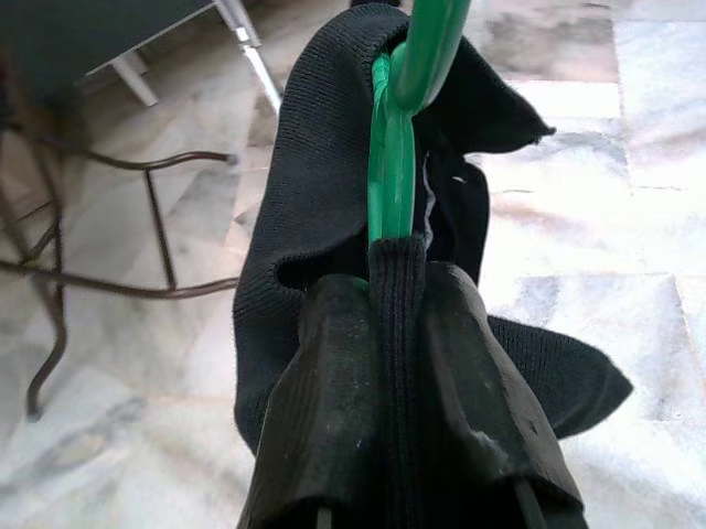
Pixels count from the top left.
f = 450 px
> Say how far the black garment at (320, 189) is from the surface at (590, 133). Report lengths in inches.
38
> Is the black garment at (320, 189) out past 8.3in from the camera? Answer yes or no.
no
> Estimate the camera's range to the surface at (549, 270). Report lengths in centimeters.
79
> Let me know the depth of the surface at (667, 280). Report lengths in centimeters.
74
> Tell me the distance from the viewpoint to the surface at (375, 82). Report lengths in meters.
0.10
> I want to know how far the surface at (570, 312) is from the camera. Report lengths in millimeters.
750
